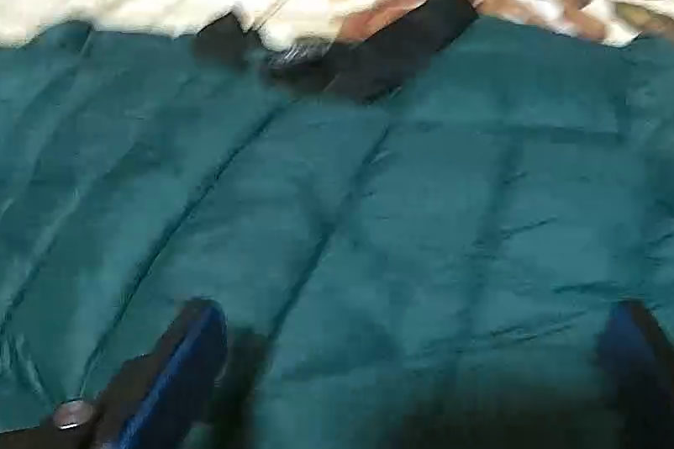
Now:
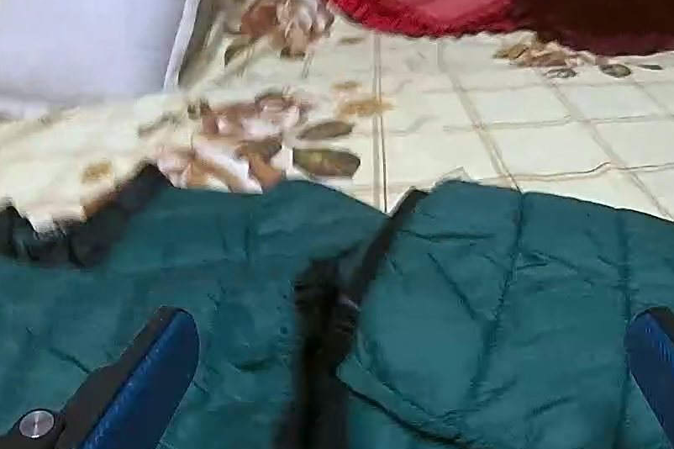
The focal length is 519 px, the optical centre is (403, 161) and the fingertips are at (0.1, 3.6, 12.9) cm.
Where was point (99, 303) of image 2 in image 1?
[418, 160]
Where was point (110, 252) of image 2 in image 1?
[407, 88]
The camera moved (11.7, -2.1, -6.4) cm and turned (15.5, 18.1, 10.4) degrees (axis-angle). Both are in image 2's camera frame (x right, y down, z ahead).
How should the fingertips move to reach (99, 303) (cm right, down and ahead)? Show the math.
Same point in image 1: (418, 160)
Lens distortion: too large to triangulate
Depth ≈ 22.3 cm
Right of the camera ≈ -15.4 cm
Down from the camera ≈ 7.1 cm
From the fingertips = (right, down, depth) − fingertips = (-15.4, 7.1, 22.3) − (0.1, 3.6, 12.9) = (-15.5, 3.5, 9.4) cm
Between the fingers? no
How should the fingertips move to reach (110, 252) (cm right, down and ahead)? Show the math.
Same point in image 1: (407, 88)
Lens distortion: too large to triangulate
Depth ≈ 29.2 cm
Right of the camera ≈ -18.9 cm
Down from the camera ≈ 5.8 cm
From the fingertips = (right, down, depth) − fingertips = (-18.9, 5.8, 29.2) − (0.1, 3.6, 12.9) = (-19.0, 2.2, 16.3) cm
Between the fingers? no
